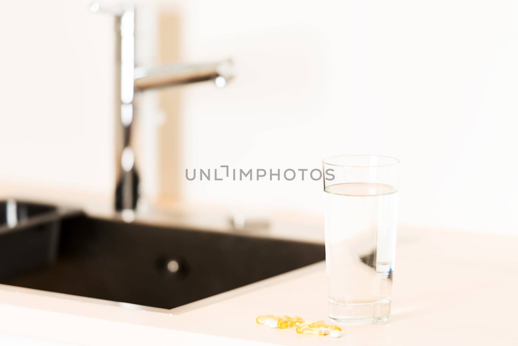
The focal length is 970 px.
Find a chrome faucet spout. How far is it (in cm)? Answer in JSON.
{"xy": [183, 74], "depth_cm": 123.4}
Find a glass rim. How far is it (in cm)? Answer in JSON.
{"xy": [360, 155], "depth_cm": 94.8}
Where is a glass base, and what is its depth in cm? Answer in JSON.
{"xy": [360, 312], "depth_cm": 86.0}
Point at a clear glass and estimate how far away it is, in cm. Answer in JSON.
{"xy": [361, 236], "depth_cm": 85.7}
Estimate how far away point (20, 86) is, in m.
1.518
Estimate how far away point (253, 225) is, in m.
1.236
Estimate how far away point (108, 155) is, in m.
1.462
